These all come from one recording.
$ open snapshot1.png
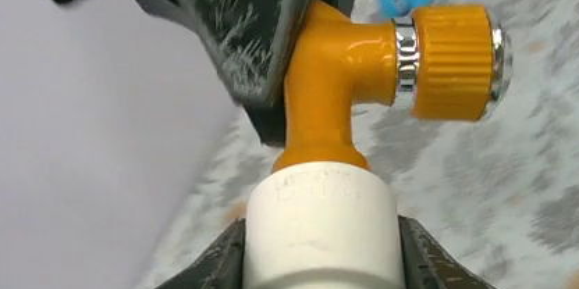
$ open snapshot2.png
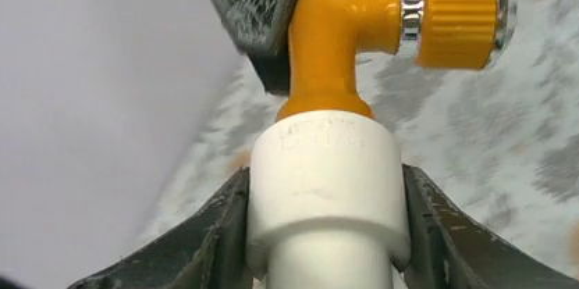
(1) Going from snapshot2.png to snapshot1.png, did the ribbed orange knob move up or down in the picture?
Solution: Down.
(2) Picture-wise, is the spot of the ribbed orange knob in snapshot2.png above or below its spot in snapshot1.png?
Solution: Above.
